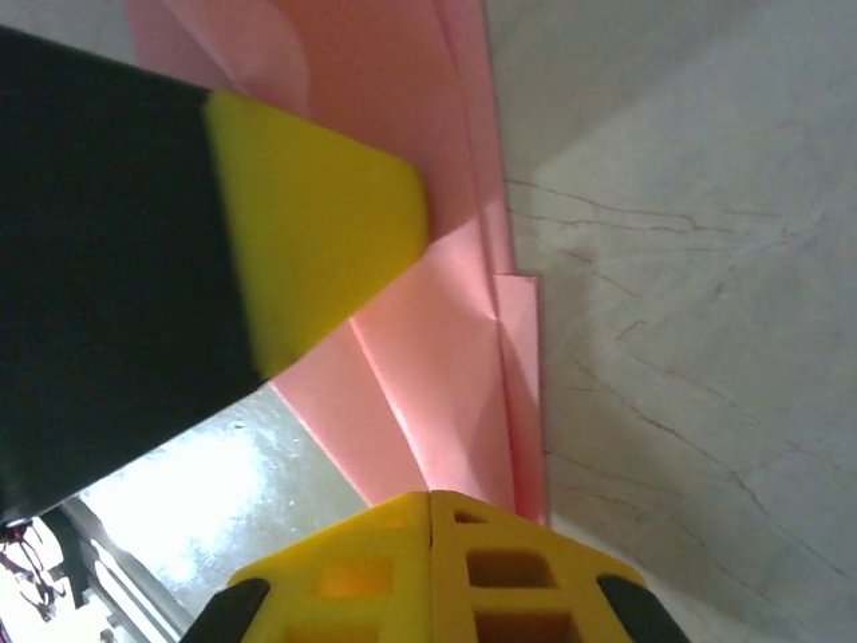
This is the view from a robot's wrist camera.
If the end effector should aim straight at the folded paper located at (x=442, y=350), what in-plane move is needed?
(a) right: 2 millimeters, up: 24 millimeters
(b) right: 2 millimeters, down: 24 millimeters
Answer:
a
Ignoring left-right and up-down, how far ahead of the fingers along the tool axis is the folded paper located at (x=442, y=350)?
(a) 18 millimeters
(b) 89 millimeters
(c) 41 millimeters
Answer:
a
